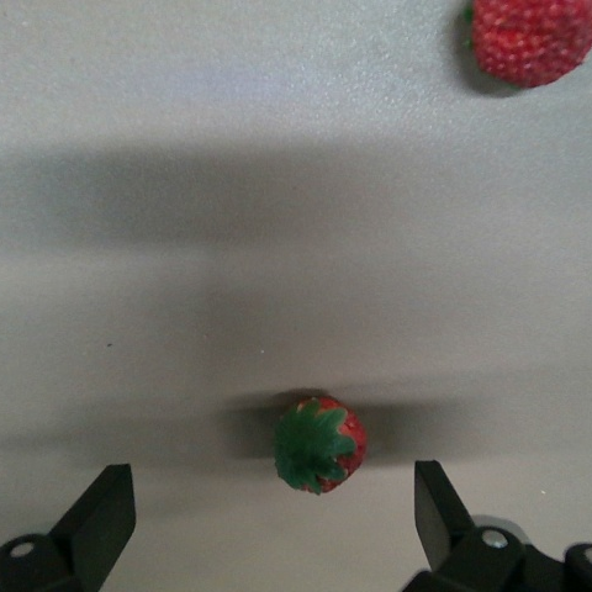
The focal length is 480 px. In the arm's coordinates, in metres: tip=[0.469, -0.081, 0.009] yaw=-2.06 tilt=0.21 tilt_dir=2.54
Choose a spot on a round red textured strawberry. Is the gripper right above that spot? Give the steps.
Round red textured strawberry: at (529, 42)
Spot straight below the gripper: (275, 471)
Gap right in the picture ≈ 0.065 m
Gap up in the picture ≈ 0.131 m
Picture right, in the arm's axes = (cos(yaw), sin(yaw)) = (cos(-2.06), sin(-2.06)) = (-0.470, -0.883)
Picture up, in the arm's axes = (-sin(yaw), cos(yaw)) = (0.883, -0.470)
Move = gap right · picture right + gap up · picture up = 0.065 · (-0.470, -0.883) + 0.131 · (0.883, -0.470) = (0.085, -0.119) m
Goal = tip + move = (0.469, -0.081) + (0.085, -0.119) = (0.554, -0.200) m
Length of the move = √(0.085² + (-0.119)²) = 0.146 m
Lined up (within 0.02 m)? 0.146 ≥ 0.02, so no
